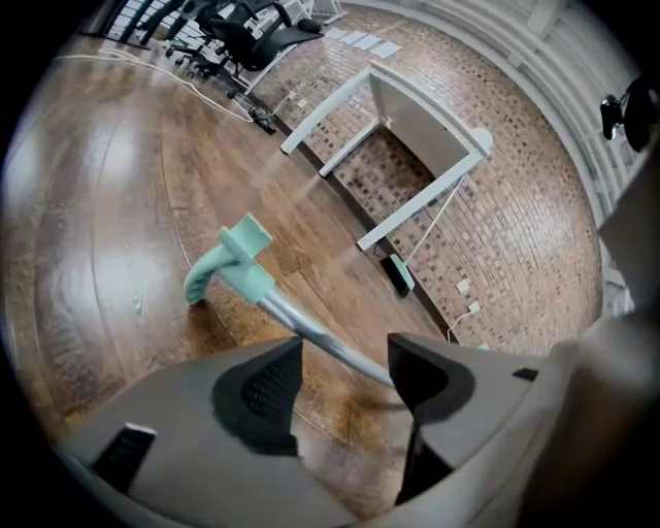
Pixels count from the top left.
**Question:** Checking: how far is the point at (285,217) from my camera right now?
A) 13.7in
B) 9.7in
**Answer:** A

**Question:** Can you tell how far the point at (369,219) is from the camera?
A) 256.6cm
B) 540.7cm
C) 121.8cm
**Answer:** C

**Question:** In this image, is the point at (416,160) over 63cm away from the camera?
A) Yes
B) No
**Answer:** A

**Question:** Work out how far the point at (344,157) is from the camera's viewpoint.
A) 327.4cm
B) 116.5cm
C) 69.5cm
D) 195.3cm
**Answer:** B

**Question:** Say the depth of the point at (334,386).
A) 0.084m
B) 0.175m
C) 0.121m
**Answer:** B

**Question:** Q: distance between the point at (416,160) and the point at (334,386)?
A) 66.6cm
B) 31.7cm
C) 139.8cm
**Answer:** C

